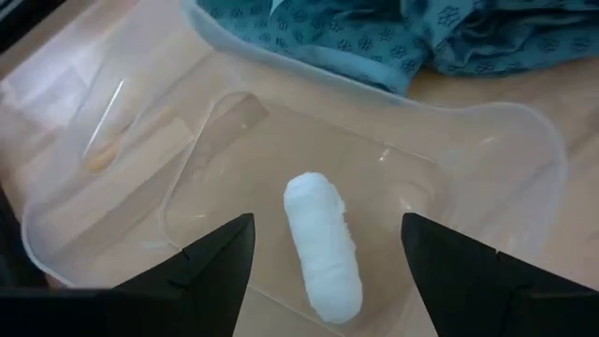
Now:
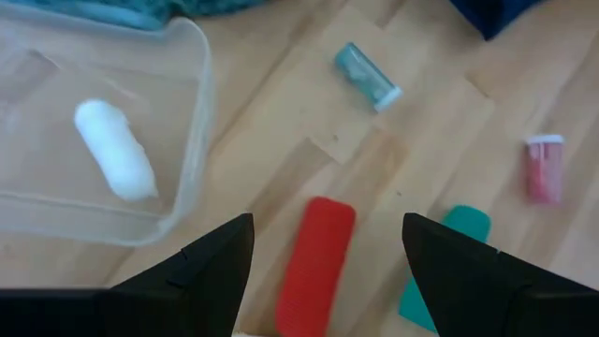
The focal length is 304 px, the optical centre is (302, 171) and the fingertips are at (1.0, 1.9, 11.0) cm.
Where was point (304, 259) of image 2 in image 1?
out of view
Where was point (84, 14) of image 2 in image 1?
[321, 62]
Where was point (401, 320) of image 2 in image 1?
out of view
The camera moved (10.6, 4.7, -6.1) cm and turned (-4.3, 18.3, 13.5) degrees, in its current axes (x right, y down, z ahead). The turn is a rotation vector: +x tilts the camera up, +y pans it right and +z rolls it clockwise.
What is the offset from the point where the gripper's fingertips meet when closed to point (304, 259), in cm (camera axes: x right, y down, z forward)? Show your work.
Match in image 1: out of view, so can't triangulate
Estimated depth ≈ 22.3 cm
Right of the camera = (x - centre x) * depth / focal length = (304 - 302) * 22.3 / 304 = 0.1 cm
Down from the camera = (y - centre y) * depth / focal length = (259 - 171) * 22.3 / 304 = 6.5 cm
Offset = (right, down, depth) - fingertips = (0.1, 6.5, 22.3) - (1.0, 1.9, 11.0) = (-0.9, 4.6, 11.3) cm
Is that point where the fingertips would close? no
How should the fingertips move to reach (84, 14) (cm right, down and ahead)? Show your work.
Match in image 1: (321, 62)
Lens distortion: small
Corrected for the turn = (321, 62) rotated by (4.3, -18.3, -13.5) degrees = (190, 40)
Disparity in x = 190 - 84 = 106 px
Pixels from centre = 190 - 302 = -112 px
Depth = (focal length * move right - pixels from centre * move ahead) / disparity = (304 * 10.6 - (-112) * (-6.1)) / 106 = (3222.4 - 683.2) / 106 = 2539.2 / 106 = 24.0 cm
Right of the camera ≈ -17.4 cm
Down from the camera ≈ -12.6 cm
Offset = (right, down, depth) - fingertips = (-17.4, -12.6, 24.0) - (1.0, 1.9, 11.0) = (-18.4, -14.5, 13.0) cm
Is that point where the fingertips would close? no
